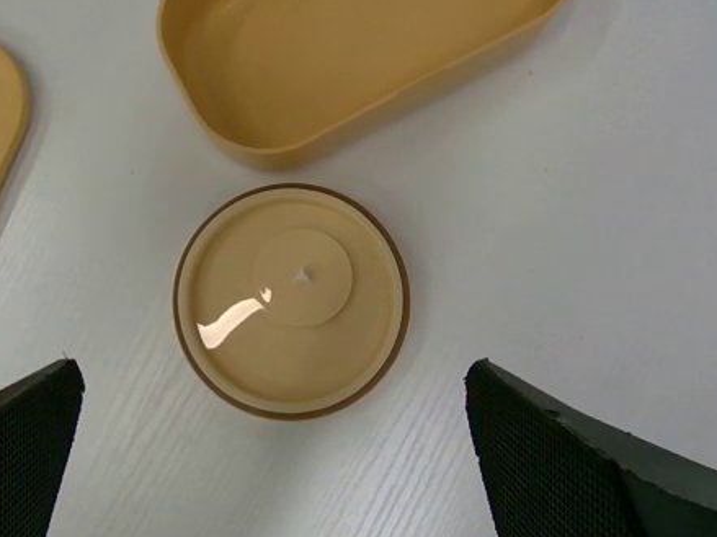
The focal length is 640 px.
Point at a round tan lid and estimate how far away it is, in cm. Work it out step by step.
Position in the image: (291, 288)
Opposite edges: (291, 185), (291, 418)
Apparent span = 418 - 185 = 233 px
Real span ≈ 10.9 cm
Depth = focal length * real span / apparent span = 640 * 10.9 / 233 = 29.9 cm
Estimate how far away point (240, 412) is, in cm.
30.7
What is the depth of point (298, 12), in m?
0.323
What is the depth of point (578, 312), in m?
0.304
